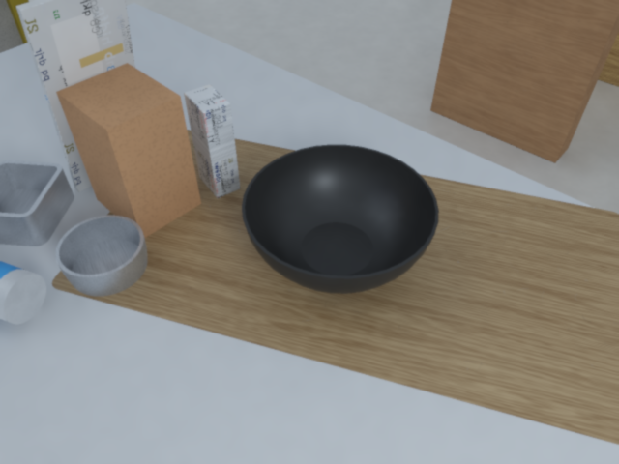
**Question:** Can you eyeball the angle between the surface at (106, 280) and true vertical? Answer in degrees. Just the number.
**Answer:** 2

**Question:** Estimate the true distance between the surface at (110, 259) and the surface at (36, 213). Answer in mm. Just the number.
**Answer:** 89

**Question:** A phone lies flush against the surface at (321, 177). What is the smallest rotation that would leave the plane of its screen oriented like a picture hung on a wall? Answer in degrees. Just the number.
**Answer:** 33

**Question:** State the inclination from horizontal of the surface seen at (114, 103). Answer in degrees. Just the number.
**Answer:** 0

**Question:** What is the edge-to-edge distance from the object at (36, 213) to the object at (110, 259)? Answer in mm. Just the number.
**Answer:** 41

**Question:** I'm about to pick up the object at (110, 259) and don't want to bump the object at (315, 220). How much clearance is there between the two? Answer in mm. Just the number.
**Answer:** 104

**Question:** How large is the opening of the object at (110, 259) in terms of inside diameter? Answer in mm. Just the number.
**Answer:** 77

